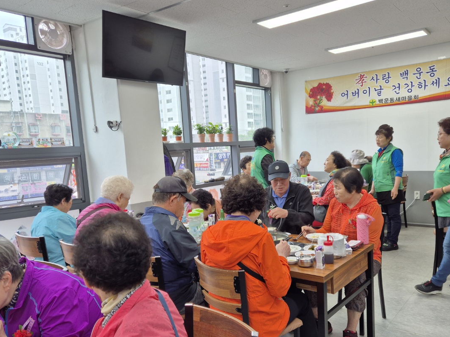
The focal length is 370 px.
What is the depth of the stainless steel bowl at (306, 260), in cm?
210.2
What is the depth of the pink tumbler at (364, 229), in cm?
241.4
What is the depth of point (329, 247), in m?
2.12
